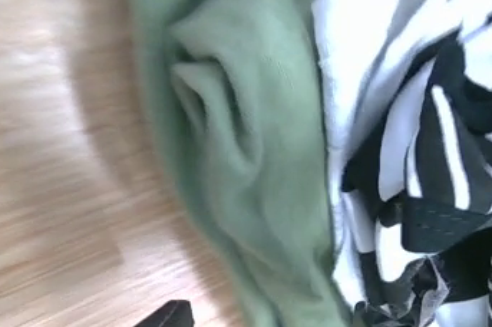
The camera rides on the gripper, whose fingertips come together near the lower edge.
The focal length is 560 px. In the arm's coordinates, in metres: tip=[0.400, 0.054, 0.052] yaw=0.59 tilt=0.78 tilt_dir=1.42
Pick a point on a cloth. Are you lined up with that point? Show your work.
Cloth: pixel (228, 149)
Going straight down, the gripper lands at: (203, 271)
Offset right in the image ~ -0.015 m, after correcting for the viewing angle (in raw pixels, the point is right of the landing spot)
Offset up in the image ~ 0.046 m
Image right, in the arm's axes = (cos(yaw), sin(yaw)) = (cos(0.59), sin(0.59)) = (0.831, 0.556)
Image up, in the arm's axes = (-sin(yaw), cos(yaw)) = (-0.556, 0.831)
Move = offset right * image right + offset up * image up = -0.015 * (0.831, 0.556) + 0.046 * (-0.556, 0.831) = (-0.038, 0.030) m
Target = tip + move = (0.400, 0.054) + (-0.038, 0.030) = (0.362, 0.084) m
Length of the move = sqrt((-0.038)**2 + 0.030**2) = 0.048 m
Lined up (within 0.02 m)? 0.048 >= 0.02, so no
